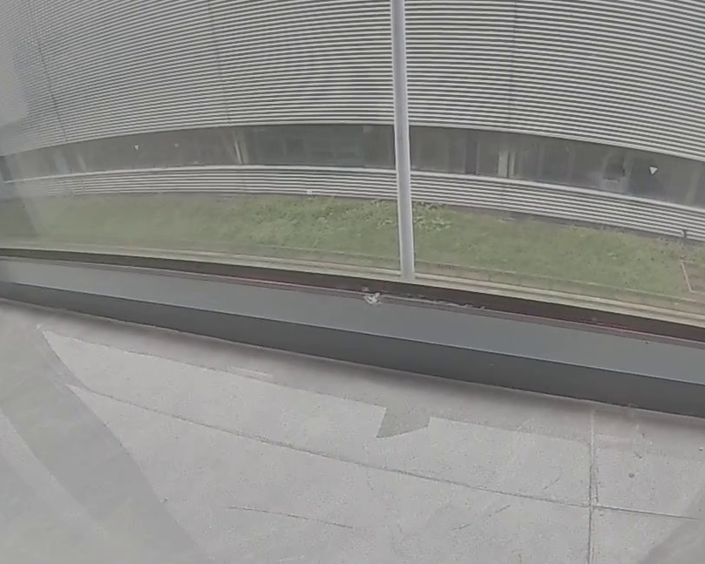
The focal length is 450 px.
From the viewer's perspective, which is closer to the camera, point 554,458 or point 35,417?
point 554,458

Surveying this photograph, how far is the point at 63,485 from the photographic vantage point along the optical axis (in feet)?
1.28

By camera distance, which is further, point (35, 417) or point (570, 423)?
point (35, 417)

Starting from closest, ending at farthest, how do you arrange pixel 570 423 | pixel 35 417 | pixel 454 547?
1. pixel 454 547
2. pixel 570 423
3. pixel 35 417

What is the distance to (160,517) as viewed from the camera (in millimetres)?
351

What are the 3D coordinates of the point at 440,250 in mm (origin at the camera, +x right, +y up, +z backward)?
(91, 34, -471)

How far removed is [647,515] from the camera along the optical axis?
283mm

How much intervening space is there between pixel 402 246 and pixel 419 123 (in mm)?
131

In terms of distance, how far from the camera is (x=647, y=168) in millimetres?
348

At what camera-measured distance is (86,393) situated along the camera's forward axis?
0.50 m

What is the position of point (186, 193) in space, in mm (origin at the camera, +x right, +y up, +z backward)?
(-207, 111, -564)

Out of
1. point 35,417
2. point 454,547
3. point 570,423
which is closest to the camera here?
point 454,547

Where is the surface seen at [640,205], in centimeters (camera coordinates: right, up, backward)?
(25.9, 7.8, -36.6)

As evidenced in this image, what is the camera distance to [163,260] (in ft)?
2.06

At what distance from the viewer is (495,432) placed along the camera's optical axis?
37.7 cm

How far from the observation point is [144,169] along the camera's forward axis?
56.9cm

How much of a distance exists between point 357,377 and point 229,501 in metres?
0.17

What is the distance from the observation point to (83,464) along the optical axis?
409 millimetres

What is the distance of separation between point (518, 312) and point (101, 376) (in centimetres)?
49.0

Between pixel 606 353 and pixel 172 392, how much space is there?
0.45m

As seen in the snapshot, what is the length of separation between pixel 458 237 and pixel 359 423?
0.689 feet

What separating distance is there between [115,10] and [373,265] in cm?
41.9

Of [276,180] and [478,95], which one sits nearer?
[478,95]
